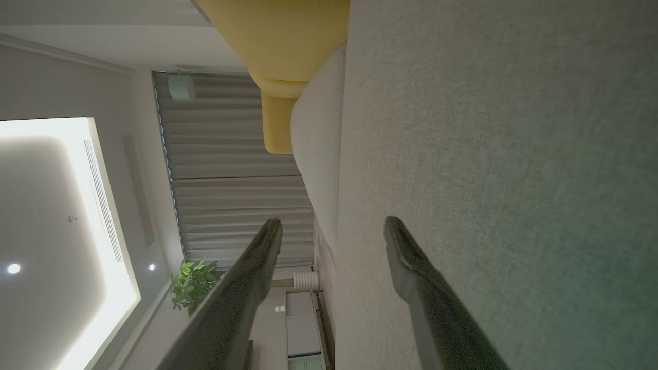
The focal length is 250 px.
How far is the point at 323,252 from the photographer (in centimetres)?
313.9

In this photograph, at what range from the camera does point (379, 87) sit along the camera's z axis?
225mm

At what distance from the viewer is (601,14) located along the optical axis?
7.0 centimetres

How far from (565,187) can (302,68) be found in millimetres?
1094

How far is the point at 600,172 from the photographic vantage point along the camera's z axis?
0.075 meters

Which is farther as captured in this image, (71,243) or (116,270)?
(116,270)

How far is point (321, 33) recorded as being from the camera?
565mm

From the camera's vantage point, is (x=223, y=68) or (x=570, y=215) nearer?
(x=570, y=215)

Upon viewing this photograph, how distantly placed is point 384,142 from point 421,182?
66 millimetres

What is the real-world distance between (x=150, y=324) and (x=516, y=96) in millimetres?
4127

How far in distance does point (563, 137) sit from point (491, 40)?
56mm

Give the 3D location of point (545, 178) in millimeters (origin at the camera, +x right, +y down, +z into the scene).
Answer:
(80, -10, 92)

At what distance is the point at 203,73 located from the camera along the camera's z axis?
10.470ft

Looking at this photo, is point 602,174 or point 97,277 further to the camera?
point 97,277

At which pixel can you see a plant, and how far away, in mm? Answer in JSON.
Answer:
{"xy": [193, 283], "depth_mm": 3214}

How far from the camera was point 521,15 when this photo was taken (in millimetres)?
95

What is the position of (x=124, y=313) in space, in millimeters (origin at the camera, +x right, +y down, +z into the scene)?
(-2446, 1286, 2946)

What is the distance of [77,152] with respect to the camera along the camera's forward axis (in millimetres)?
2384
